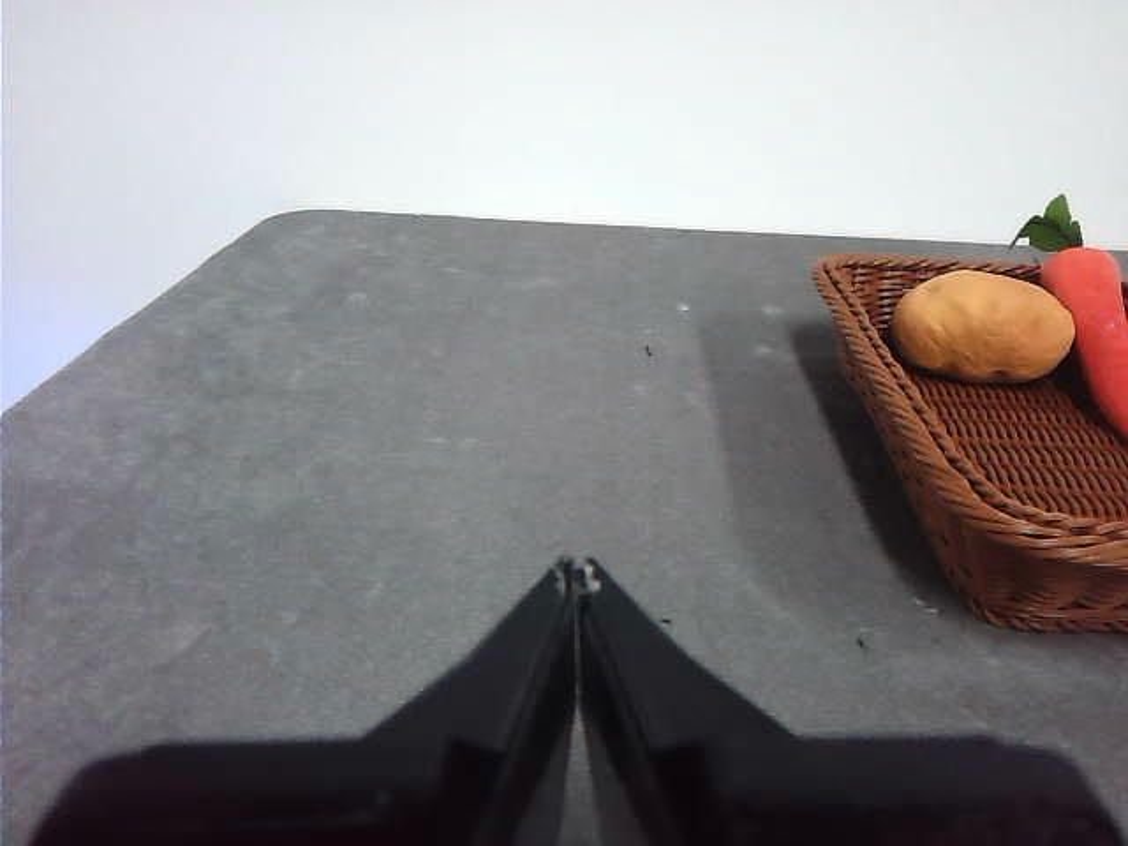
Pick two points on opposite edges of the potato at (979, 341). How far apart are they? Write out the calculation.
True span ~ 6.1 cm
Endpoints: (972, 381), (993, 274)
Apparent span = sqrt((993 - 972)**2 + (381 - 274)**2) = 109 px
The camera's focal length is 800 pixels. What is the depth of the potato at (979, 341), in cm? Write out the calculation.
Distance = focal length * true span / apparent span = 800 * 6.1 / 109 = 44.8 cm
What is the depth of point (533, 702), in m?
0.088
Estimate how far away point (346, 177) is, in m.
0.727
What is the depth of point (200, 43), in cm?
67.4
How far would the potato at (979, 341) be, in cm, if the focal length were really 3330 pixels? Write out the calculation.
Distance = focal length * true span / apparent span = 3330 * 6.1 / 109 = 186.4 cm
